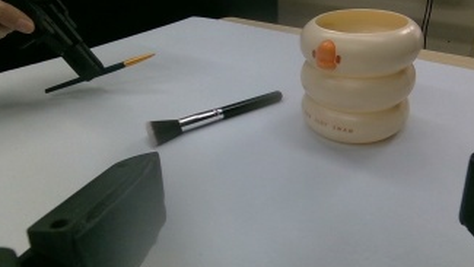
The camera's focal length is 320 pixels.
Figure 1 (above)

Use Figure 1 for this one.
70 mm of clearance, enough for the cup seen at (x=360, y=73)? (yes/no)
no
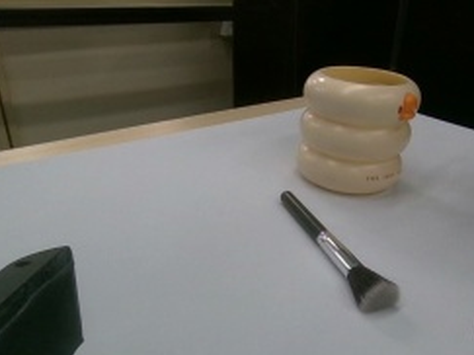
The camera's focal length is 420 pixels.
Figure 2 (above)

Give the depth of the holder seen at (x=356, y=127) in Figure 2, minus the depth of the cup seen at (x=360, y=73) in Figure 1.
114 mm
